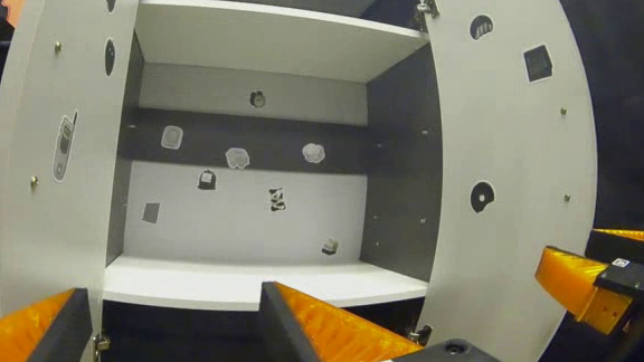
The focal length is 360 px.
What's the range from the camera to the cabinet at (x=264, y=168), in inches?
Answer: 29.3 inches.
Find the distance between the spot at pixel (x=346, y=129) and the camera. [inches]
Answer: 32.2 inches.
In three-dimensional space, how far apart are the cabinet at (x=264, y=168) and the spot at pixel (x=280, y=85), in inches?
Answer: 8.1 inches.
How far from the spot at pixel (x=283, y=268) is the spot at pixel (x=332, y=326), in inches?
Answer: 23.1 inches.
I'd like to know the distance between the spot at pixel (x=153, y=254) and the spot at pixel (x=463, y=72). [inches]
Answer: 26.6 inches.
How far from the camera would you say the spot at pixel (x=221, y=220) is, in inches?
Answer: 28.1 inches.
